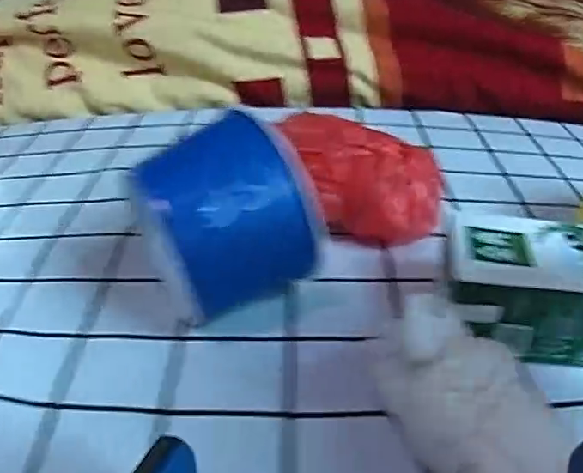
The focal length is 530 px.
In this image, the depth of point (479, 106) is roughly 44.4 cm.
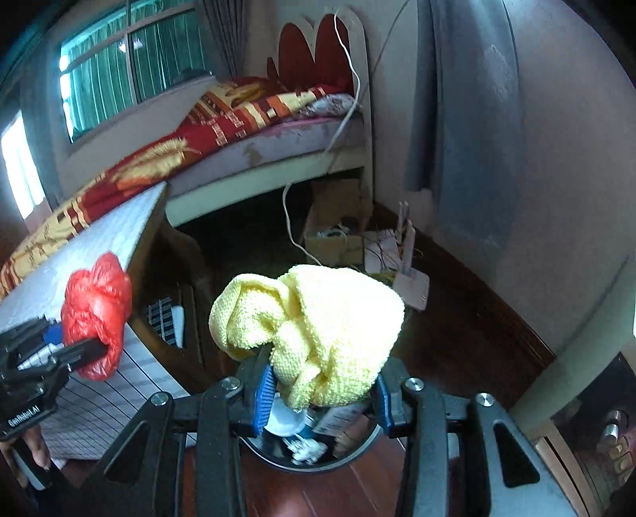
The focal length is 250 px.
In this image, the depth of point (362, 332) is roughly 8.2 cm.
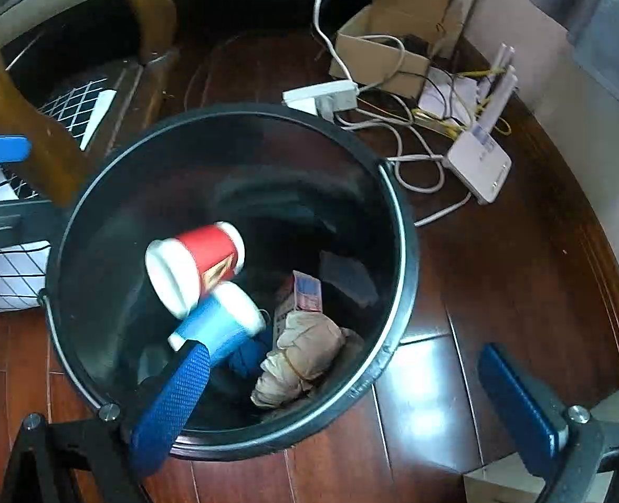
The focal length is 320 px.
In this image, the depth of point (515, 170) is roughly 54.2 cm.
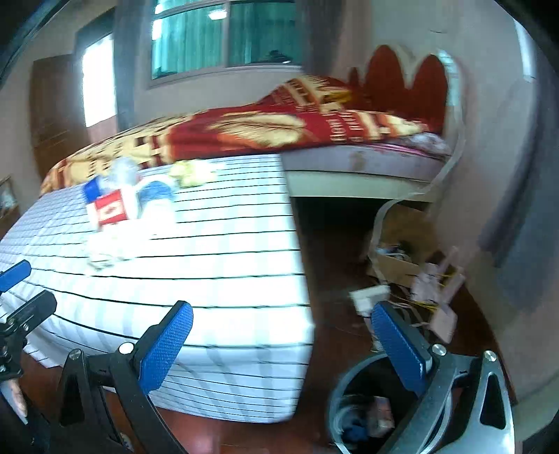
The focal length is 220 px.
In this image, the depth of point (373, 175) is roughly 70.9 cm.
